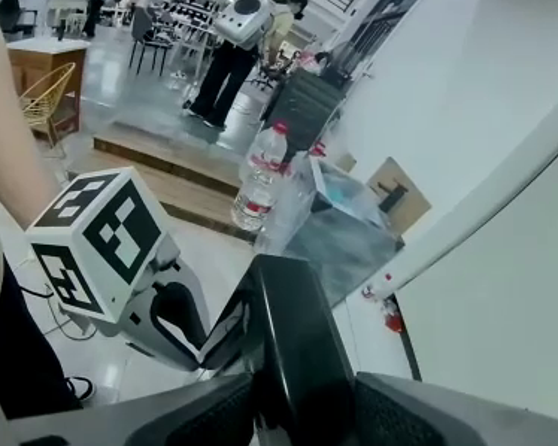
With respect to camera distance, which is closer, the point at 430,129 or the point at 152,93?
the point at 430,129

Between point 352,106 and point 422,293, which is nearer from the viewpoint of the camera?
point 422,293

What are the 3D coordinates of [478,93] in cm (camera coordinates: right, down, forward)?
(103.0, -76.1, 90.1)

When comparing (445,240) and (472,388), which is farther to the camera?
(445,240)

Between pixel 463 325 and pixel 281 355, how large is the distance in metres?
1.140

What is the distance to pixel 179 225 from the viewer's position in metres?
1.529

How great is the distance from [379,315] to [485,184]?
90.1 centimetres

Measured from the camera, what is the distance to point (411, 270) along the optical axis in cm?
109.8

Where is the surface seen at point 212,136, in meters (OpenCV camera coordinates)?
(-0.682, -0.898, 2.304)

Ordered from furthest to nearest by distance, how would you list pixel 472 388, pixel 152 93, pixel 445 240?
pixel 152 93
pixel 445 240
pixel 472 388

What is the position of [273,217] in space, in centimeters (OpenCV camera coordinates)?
(-3.3, -3.9, 143.7)

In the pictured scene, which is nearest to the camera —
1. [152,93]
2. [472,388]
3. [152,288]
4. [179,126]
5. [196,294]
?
[152,288]

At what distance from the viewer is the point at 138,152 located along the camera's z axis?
1.606 metres

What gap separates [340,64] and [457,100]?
6.967 feet

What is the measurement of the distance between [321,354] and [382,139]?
1.865 meters

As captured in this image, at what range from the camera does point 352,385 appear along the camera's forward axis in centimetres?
8.1

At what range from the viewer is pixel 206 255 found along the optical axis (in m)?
1.466

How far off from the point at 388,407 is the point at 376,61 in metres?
3.228

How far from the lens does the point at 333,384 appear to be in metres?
0.081

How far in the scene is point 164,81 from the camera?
9.470 ft

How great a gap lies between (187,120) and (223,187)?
1.143 m

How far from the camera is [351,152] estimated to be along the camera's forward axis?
2.032 metres

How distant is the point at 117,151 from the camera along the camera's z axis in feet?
5.179
